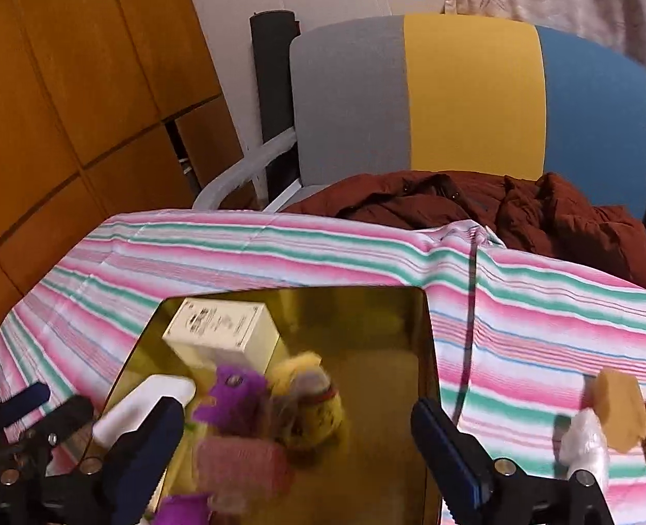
range to the spot at pixel column 235, row 404 (centimeters) ... 23.1
depth at the spot at pixel column 538, row 266 (centimeters) ... 33.4
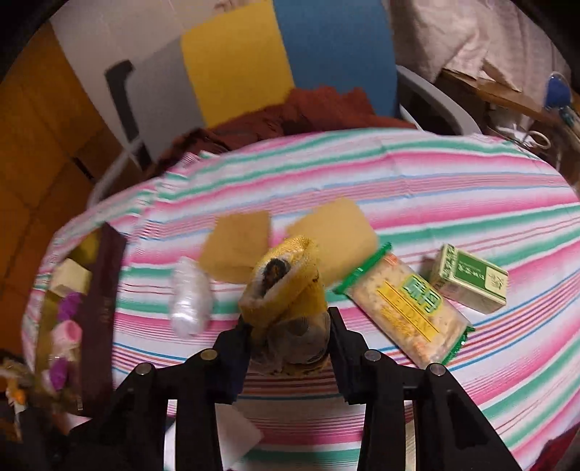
range to the spot at pixel column 349, row 133 (centimeters) ... 28.5
depth at the spot at pixel column 460, row 264 (centimeters) ... 13.7
